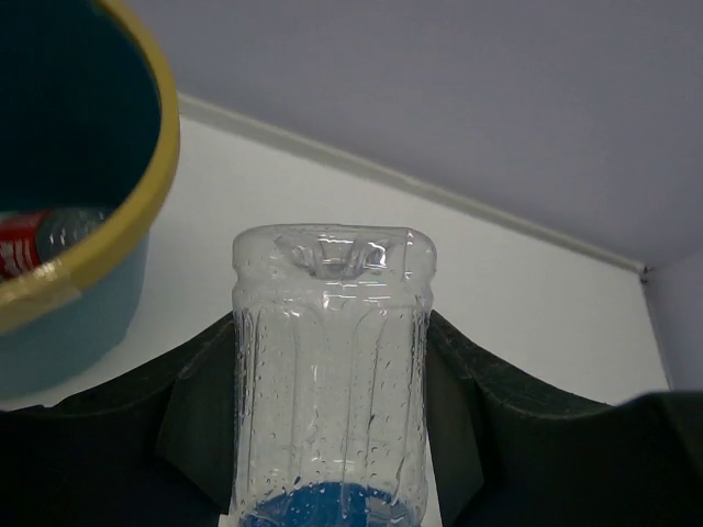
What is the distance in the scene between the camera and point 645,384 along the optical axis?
694 millimetres

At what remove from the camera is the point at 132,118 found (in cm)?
27.2

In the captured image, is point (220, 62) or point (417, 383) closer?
point (417, 383)

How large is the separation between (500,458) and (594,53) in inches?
22.50

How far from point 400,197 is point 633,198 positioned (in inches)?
15.50

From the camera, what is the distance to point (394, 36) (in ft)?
1.637

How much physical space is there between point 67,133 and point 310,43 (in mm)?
303

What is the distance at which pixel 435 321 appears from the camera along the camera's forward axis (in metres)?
0.128

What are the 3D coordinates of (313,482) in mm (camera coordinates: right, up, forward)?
(-11, -59, 119)

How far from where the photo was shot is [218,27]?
51.0 centimetres

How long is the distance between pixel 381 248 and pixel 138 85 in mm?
205

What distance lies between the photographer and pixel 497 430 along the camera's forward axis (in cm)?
6.5

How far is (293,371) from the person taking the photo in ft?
0.418

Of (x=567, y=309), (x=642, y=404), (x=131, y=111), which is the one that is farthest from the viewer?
(x=567, y=309)

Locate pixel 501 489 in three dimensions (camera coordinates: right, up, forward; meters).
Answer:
(0.023, -0.034, 0.067)

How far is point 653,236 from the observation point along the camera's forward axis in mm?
781

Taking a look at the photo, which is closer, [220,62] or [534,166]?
[220,62]

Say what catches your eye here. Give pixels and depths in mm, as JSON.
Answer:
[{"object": "red-labelled bottle", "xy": [21, 247], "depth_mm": 210}]
